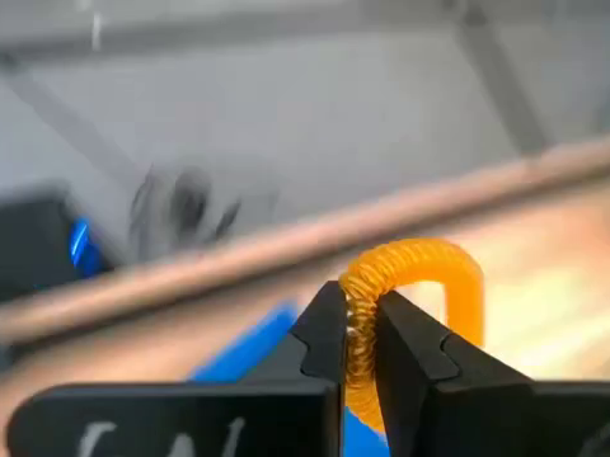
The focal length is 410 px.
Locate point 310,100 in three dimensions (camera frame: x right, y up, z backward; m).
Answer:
(0.021, 0.459, -1.485)

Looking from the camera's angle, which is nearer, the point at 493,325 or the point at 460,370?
the point at 460,370

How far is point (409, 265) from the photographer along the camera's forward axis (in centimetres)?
9.9

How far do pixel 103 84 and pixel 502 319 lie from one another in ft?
4.59

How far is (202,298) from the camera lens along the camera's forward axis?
13.47 inches

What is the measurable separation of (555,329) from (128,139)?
4.188 feet

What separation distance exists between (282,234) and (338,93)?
1.26 metres

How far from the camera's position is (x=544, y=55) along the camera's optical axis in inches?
71.53

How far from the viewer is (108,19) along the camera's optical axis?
144.1cm

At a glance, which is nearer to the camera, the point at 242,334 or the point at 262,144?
the point at 242,334

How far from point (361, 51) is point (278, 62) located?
341 mm

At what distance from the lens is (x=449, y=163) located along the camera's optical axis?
1.51 meters

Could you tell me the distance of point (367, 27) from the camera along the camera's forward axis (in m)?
1.65

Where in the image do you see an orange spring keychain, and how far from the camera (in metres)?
(418, 269), 0.100 metres

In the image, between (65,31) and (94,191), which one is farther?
(65,31)

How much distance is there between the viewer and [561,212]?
456 millimetres

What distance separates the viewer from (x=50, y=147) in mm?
1260

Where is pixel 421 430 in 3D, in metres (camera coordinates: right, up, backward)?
(0.018, -0.031, -0.062)
